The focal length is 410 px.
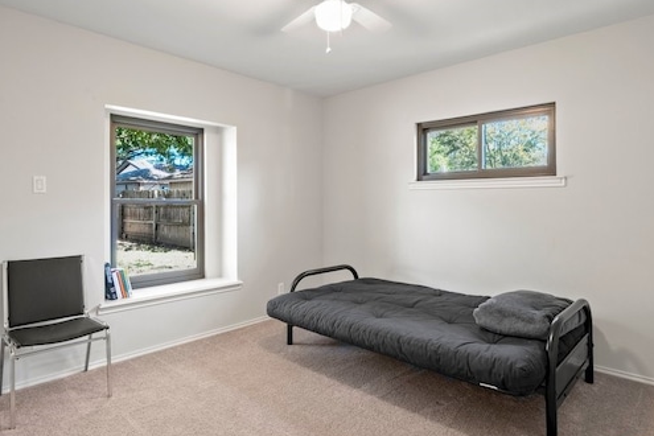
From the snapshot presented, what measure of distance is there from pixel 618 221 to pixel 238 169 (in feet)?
9.89

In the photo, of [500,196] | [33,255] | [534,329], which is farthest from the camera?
[500,196]

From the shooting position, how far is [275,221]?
4186 mm

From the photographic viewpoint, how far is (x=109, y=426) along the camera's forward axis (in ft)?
7.07

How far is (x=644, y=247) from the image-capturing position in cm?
274

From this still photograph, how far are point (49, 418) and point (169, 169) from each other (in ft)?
6.94

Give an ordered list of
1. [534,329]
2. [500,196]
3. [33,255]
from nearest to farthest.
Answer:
[534,329] < [33,255] < [500,196]

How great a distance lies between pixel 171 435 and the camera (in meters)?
2.09

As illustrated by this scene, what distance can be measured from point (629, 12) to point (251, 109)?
297 cm

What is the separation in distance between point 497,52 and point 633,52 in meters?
0.89

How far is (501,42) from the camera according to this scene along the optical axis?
122 inches

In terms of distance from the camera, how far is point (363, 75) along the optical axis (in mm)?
3851

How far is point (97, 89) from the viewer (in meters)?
2.86

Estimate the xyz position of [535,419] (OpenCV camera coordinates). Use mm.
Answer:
(1121, 1082, 2287)

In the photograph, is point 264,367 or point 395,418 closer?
point 395,418

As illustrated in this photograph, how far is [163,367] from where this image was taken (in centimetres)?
290

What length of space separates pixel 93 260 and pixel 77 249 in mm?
140

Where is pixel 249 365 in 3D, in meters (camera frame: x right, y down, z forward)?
(-0.57, 1.06, 2.97)

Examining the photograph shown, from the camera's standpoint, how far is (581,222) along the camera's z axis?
2.96m

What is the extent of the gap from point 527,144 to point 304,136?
220cm

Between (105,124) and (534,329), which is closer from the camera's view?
(534,329)

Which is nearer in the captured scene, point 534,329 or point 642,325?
point 534,329

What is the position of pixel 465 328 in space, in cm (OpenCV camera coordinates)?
(81, 64, 245)
